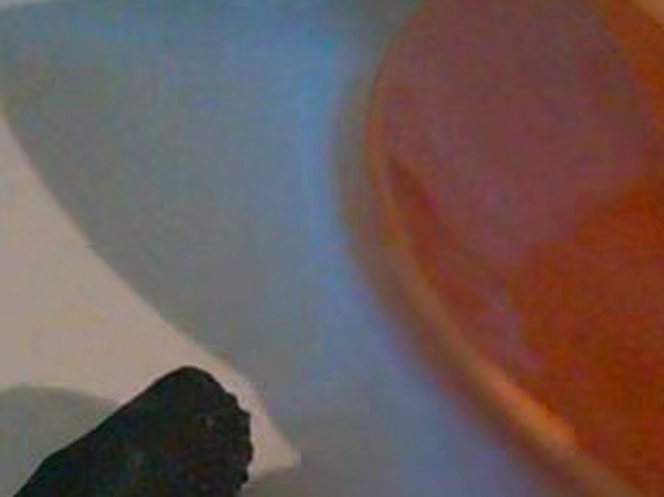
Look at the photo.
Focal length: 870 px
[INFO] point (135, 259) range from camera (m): 0.141
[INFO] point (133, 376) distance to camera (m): 0.122
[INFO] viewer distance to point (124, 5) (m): 0.200
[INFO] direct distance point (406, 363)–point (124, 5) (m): 0.115
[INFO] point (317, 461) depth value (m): 0.113
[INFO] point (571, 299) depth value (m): 0.128
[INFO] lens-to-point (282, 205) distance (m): 0.152
